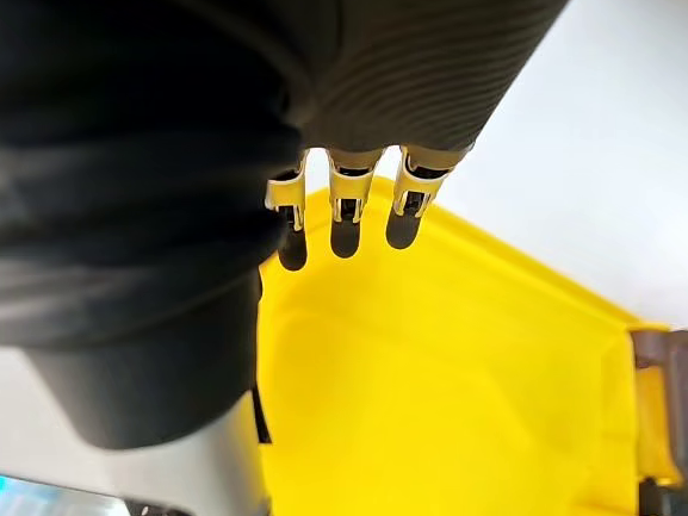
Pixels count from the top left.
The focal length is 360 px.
how far is the spot at pixel column 445, row 346 from the spot at pixel column 564, row 496 in real life
No need to be exact. Answer in a sentence.
A string stretched from the spot at pixel column 564, row 496 to the spot at pixel column 445, row 346 would measure 138 mm.
Could you estimate how far the spot at pixel column 490, row 73 is from the camera? No need to be exact. Answer in a sentence.
The depth of the spot at pixel column 490, row 73 is 67 mm.
How far does the camera sit from the spot at pixel column 149, row 484? No need to be exact. Answer in a sentence.
From where the picture was taken, the spot at pixel column 149, row 484 is about 59 mm away.
Quick one: depth of the spot at pixel column 340, row 67? No need to be exact. Answer in a sentence.
From the viewpoint of this photo, the spot at pixel column 340, row 67 is 60 mm away.
Please tell me the depth of the spot at pixel column 687, row 346 as seen from the camera. No need to be exact. Answer in a sentence.
Judging by eye, the spot at pixel column 687, row 346 is 269 mm from the camera.
